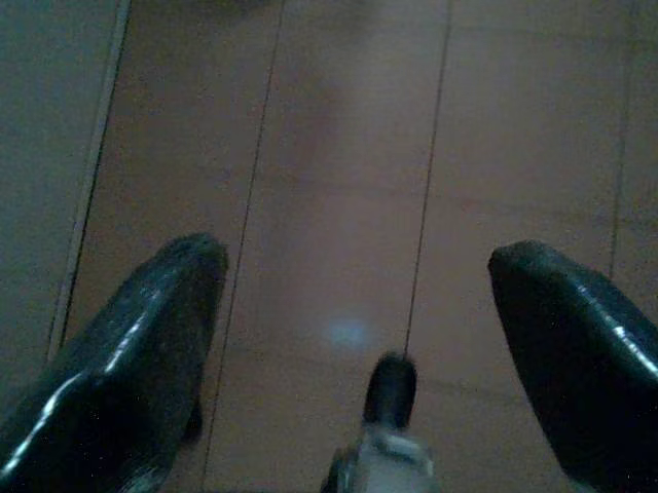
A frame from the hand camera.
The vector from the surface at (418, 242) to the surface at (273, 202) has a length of 26.7 cm.
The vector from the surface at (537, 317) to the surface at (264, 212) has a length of 69.5 cm.
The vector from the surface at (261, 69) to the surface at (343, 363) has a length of 56.4 cm.
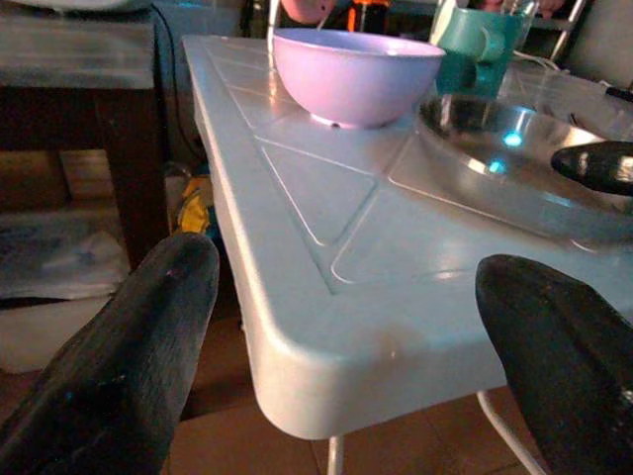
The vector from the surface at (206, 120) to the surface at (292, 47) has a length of 9.3 cm.
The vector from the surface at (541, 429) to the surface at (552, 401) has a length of 0.7 cm.
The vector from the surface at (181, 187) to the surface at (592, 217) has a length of 87.7 cm.
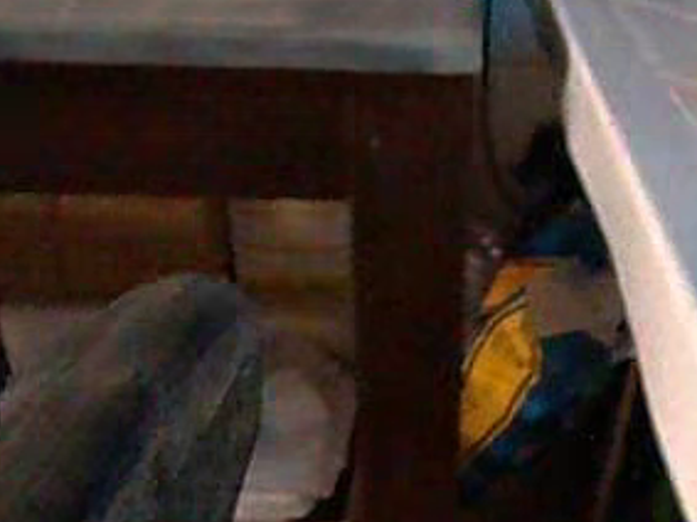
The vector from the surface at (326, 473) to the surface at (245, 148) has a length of 44.8 cm.
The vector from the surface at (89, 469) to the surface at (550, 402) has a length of 80.7 cm.
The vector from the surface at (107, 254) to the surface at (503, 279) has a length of 41.7 cm.
